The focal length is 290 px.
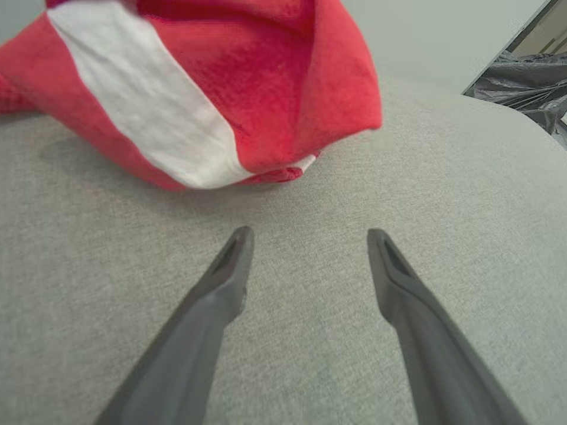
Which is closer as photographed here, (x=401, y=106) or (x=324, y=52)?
(x=324, y=52)

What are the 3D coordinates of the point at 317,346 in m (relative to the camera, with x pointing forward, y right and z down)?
(0.137, 0.016, 0.064)

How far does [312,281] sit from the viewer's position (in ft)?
0.506

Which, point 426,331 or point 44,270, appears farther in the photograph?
point 44,270

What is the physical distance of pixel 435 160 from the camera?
0.280 meters

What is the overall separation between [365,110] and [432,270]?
144mm

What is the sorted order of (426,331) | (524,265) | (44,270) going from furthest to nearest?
(524,265), (44,270), (426,331)

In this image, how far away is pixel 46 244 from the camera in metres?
0.135

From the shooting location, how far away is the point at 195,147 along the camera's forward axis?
118 millimetres

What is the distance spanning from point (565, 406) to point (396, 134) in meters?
0.246

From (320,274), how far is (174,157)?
0.308 ft

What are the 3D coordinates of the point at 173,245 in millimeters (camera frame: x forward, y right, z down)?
(144, -53, 16)

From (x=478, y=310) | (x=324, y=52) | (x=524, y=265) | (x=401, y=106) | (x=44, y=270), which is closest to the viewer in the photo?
(x=324, y=52)

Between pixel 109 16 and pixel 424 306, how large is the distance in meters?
0.140

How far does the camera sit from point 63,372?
0.363 feet

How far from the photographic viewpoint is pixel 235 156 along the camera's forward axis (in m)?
0.115

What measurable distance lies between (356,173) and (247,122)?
12.8cm

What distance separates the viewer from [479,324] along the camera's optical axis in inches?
7.12

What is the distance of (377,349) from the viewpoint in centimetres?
14.6

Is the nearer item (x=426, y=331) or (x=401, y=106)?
(x=426, y=331)

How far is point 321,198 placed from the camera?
0.191m

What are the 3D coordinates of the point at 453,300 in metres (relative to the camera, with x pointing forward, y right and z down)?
(0.183, 0.111, 0.058)

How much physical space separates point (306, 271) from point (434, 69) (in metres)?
0.889
